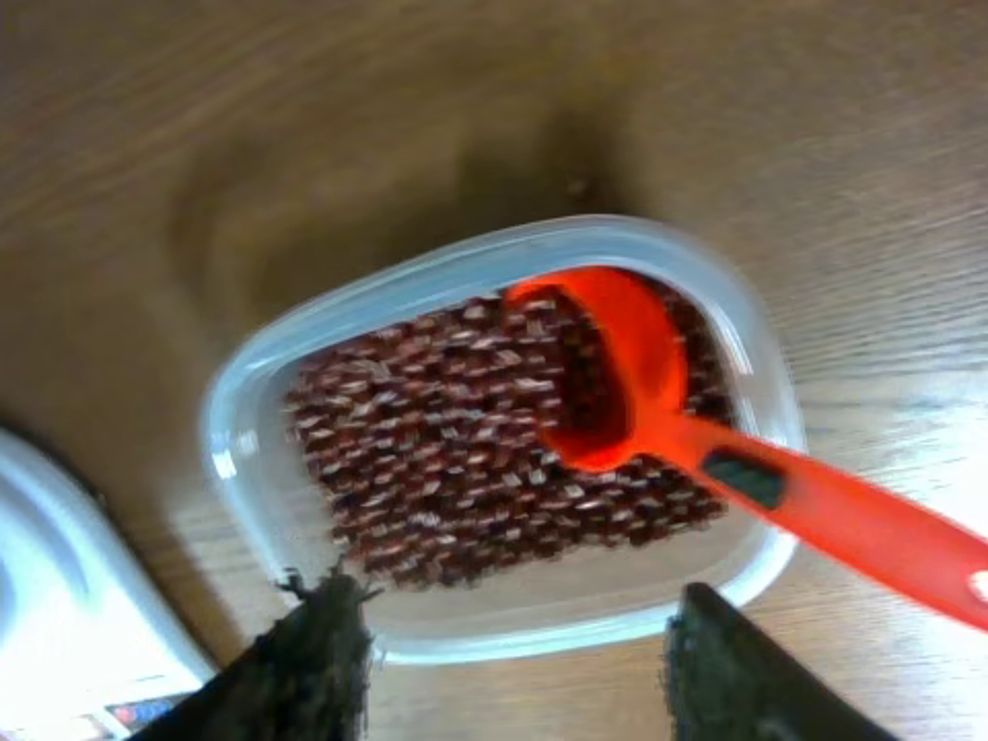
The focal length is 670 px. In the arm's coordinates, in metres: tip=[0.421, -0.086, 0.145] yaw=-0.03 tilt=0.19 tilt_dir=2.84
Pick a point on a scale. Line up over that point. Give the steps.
Scale: pixel (29, 634)
Spot straight below the gripper: (596, 354)
Error right in the picture ≈ -0.254 m
Error up in the picture ≈ -0.161 m
Picture right, in the arm's axes = (cos(yaw), sin(yaw)) = (cos(-0.03), sin(-0.03)) = (1.000, -0.030)
Picture up, in the arm's axes = (-sin(yaw), cos(yaw)) = (0.030, 1.000)
Move = error right × picture right + error up × picture up = -0.254 × (1.000, -0.030) + (-0.161) × (0.030, 1.000) = (-0.259, -0.153) m
New position = tip + move = (0.421, -0.086) + (-0.259, -0.153) = (0.162, -0.239) m
Distance to move = √((-0.259)² + (-0.153)²) = 0.301 m
Lined up already (within 0.02 m)? 0.301 ≥ 0.02, so no
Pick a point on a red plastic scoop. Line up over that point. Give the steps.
Red plastic scoop: pixel (871, 527)
Spot straight below the gripper: (596, 354)
Error right in the picture ≈ 0.059 m
Error up in the picture ≈ -0.007 m
Picture right, in the arm's axes = (cos(yaw), sin(yaw)) = (cos(-0.03), sin(-0.03)) = (1.000, -0.030)
Picture up, in the arm's axes = (-sin(yaw), cos(yaw)) = (0.030, 1.000)
Move = error right × picture right + error up × picture up = 0.059 × (1.000, -0.030) + (-0.007) × (0.030, 1.000) = (0.059, -0.009) m
New position = tip + move = (0.421, -0.086) + (0.059, -0.009) = (0.480, -0.095) m
Distance to move = √(0.059² + (-0.009)²) = 0.060 m
Lined up already (within 0.02 m)? 0.060 ≥ 0.02, so no
